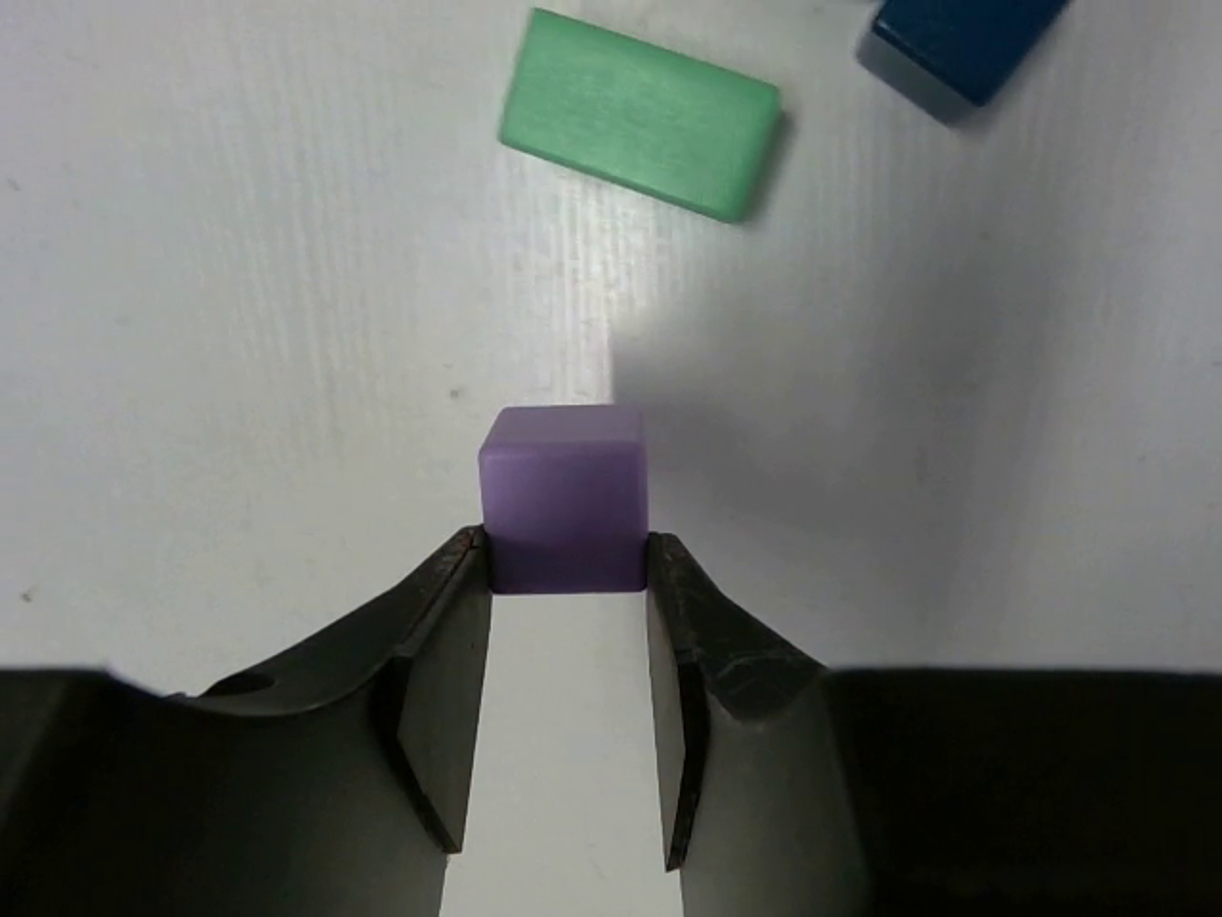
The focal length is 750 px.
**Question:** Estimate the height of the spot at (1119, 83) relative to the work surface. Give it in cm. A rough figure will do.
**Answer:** Roughly 0 cm.

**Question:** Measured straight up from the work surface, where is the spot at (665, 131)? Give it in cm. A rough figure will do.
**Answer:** Roughly 3 cm.

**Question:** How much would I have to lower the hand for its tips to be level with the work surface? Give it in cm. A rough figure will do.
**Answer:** Roughly 8 cm.

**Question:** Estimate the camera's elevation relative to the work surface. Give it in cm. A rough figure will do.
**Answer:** Roughly 21 cm.

